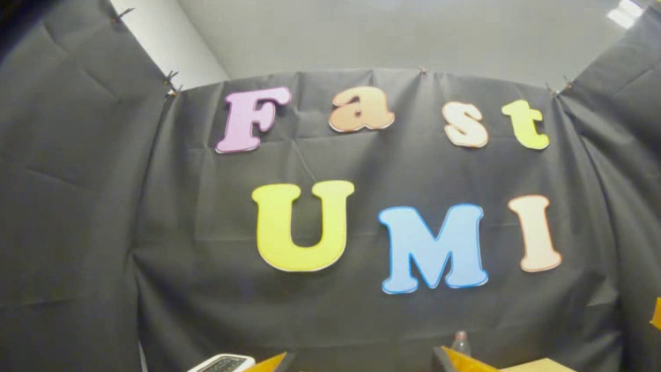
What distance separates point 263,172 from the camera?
Roughly 1047 millimetres.
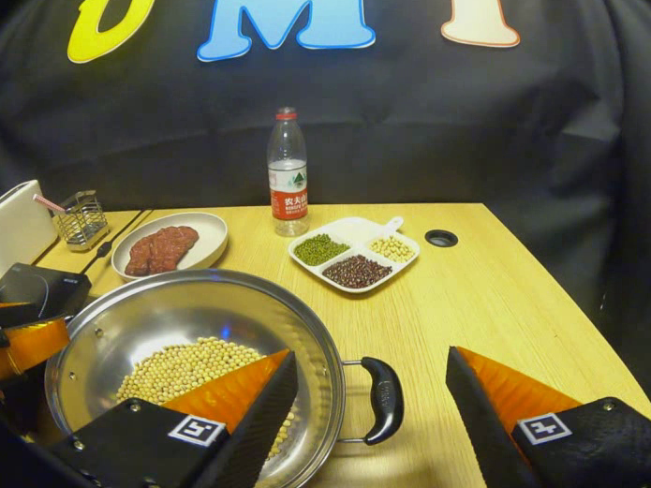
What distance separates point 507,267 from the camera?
Roughly 373 millimetres.
